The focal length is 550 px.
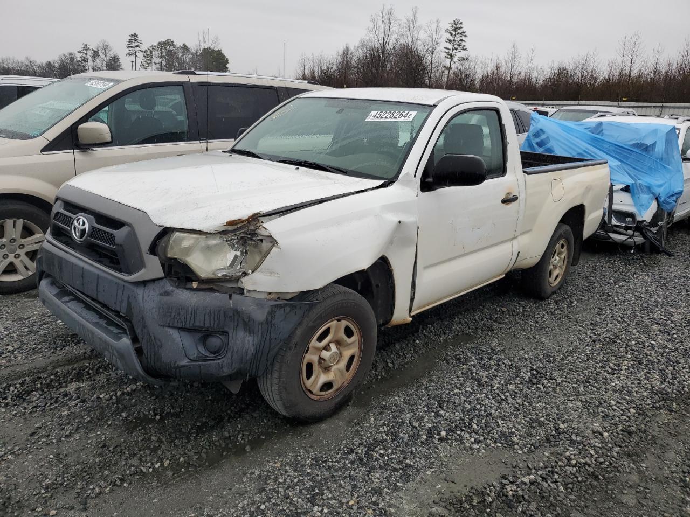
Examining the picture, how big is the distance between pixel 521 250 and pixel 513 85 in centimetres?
4215

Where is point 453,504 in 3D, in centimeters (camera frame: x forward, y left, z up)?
(263, -52, -118)

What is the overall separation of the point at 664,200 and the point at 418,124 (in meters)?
5.24

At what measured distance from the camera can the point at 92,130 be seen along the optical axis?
490 cm

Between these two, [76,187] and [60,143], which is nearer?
[76,187]

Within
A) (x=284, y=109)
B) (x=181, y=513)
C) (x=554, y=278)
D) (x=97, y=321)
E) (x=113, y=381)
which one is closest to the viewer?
(x=181, y=513)

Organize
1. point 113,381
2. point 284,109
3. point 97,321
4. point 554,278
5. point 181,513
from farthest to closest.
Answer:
1. point 554,278
2. point 284,109
3. point 113,381
4. point 97,321
5. point 181,513

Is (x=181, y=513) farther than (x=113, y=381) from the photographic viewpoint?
No

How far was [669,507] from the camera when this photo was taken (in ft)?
8.88

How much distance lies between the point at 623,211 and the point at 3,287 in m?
7.22

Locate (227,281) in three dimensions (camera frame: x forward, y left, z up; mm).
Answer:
(2674, 576, -115)

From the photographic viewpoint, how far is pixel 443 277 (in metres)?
3.81

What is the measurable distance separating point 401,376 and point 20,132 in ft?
13.5

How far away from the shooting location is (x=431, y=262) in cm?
366

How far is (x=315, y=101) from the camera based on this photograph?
446 cm

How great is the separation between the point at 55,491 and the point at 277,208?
1.70m

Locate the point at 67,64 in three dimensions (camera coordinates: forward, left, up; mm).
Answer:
(49062, 24894, 17395)

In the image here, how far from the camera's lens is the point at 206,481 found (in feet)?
8.77

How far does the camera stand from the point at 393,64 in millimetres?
39750

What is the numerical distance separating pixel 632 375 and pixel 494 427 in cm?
146

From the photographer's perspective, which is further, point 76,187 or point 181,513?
point 76,187

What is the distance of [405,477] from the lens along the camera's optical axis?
2.79 m

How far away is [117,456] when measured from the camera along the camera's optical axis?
280 cm
